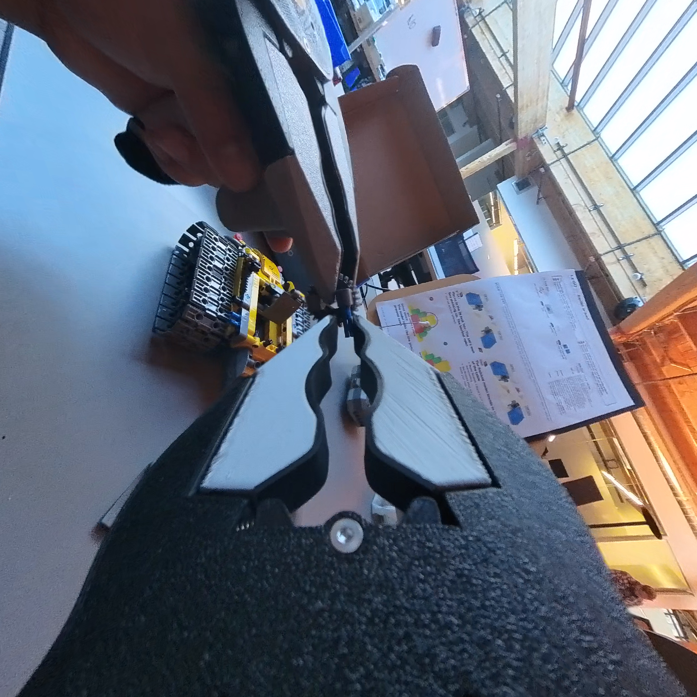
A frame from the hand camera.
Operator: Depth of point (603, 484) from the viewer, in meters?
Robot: 4.791 meters, roughly.
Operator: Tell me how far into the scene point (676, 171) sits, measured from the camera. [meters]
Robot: It's 4.544 meters away.
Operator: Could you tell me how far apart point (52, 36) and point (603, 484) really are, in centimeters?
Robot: It comes to 677.2 centimeters.
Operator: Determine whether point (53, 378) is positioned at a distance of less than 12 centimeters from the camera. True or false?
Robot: False.
